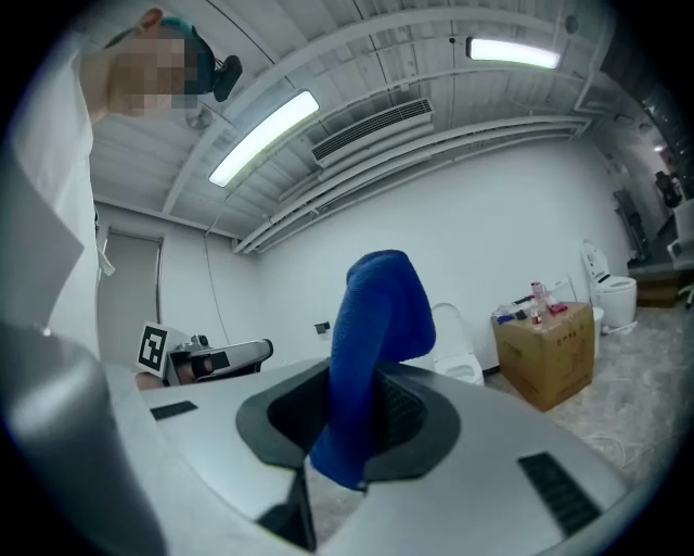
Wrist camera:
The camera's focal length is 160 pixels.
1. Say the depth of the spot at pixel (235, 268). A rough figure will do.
236 centimetres
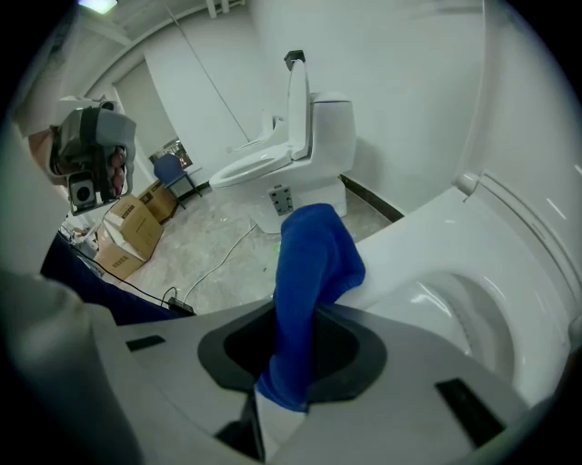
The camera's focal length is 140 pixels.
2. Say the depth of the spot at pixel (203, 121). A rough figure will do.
145 centimetres
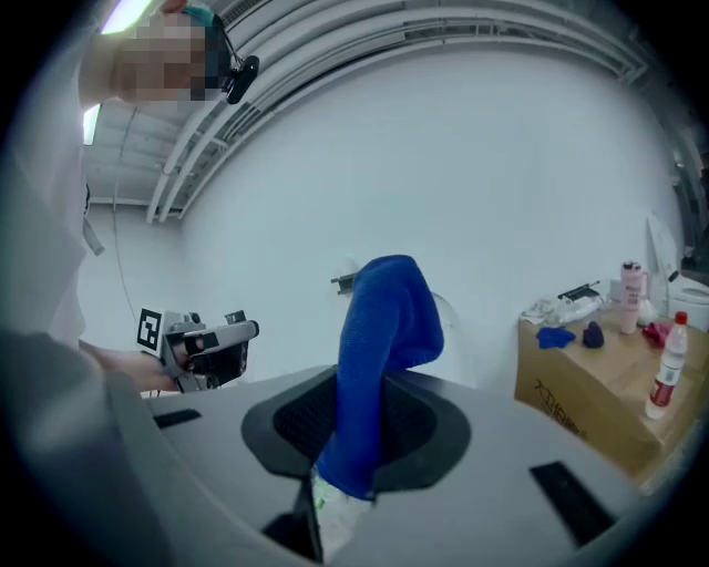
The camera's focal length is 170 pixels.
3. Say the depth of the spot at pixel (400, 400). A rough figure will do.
7 centimetres
